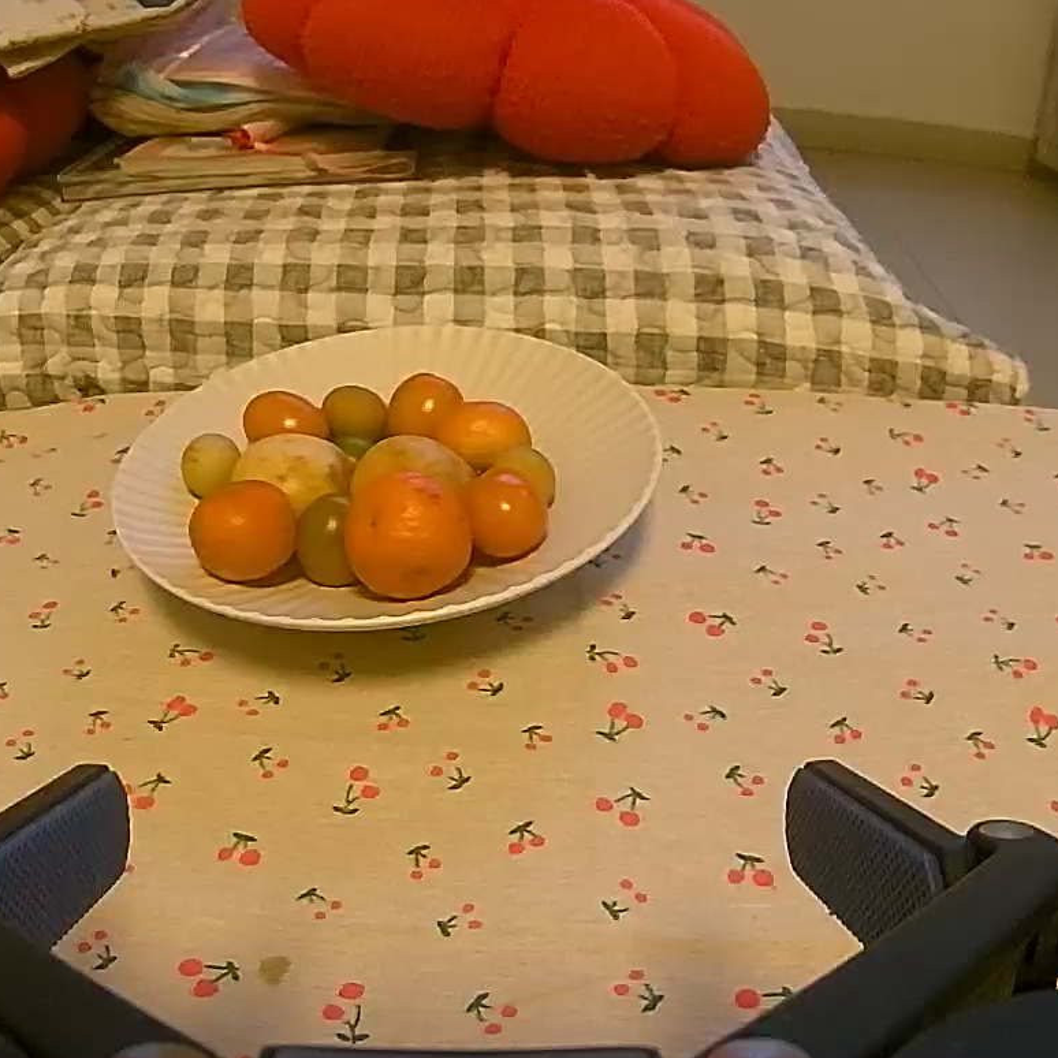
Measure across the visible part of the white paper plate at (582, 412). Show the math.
Real size ≈ 20.9 cm
Edge pixels: (114, 506), (659, 451)
Size in the image = sqrt((659 - 114)^2 + (506 - 451)^2) = 548 px
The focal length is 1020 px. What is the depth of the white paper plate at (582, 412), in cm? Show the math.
Distance from the camera = focal length * real size / size in the image = 1020 * 20.9 / 548 = 38.9 cm
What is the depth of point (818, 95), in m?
2.159
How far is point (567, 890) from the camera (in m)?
0.274
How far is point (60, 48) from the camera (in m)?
0.625
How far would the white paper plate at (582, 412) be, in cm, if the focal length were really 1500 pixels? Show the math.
Distance from the camera = focal length * real size / size in the image = 1500 * 20.9 / 548 = 57.2 cm
